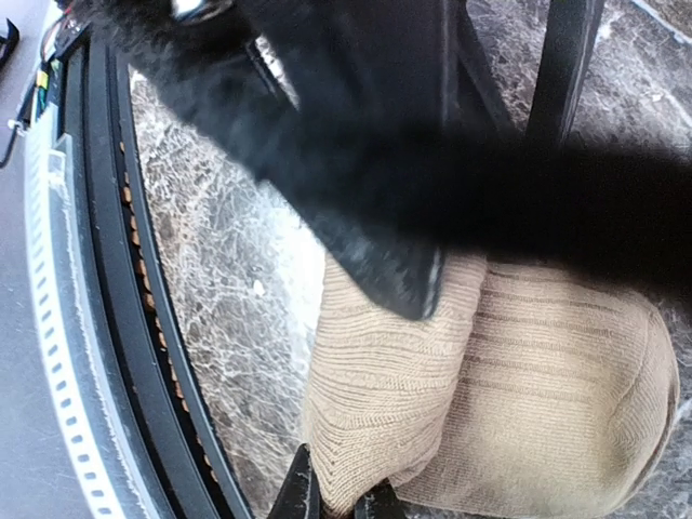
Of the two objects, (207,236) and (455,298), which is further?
(207,236)

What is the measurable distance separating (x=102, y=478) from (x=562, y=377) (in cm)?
23.1

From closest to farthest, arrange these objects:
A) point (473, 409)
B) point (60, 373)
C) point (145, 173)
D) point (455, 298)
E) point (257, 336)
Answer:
point (455, 298), point (473, 409), point (257, 336), point (145, 173), point (60, 373)

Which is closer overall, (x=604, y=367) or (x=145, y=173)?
(x=604, y=367)

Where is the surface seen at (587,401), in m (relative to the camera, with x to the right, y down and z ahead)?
(0.070, 0.040, 0.081)

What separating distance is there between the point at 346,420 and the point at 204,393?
0.08 metres

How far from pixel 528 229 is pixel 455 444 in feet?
0.21

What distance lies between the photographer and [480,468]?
0.297 ft

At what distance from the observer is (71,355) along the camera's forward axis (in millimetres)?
166

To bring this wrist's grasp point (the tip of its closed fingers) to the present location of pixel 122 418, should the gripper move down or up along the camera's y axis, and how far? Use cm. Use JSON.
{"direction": "down", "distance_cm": 2.6}

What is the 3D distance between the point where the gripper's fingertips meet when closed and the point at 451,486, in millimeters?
38

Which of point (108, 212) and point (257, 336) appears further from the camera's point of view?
point (108, 212)

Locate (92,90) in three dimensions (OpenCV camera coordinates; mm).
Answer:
(-145, -101, 172)

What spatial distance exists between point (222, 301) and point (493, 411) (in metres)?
0.10

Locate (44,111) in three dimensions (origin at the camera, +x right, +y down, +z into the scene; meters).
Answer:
(-0.209, -0.106, 0.194)

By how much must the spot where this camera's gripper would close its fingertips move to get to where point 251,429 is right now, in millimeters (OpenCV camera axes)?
(-31, 10, 30)

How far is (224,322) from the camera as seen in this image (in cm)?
12.8

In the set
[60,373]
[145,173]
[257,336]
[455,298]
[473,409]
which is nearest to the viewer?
[455,298]

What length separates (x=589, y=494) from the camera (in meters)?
0.08

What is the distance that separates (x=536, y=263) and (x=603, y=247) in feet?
0.07

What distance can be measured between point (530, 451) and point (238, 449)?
0.335ft

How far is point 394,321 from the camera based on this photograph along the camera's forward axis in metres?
0.07

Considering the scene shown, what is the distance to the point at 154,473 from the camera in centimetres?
14.1

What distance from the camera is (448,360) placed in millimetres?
74

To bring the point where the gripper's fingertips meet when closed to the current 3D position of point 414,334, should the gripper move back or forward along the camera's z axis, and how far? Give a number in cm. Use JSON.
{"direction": "back", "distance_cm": 2.2}

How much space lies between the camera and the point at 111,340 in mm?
153

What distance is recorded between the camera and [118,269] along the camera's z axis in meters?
0.15
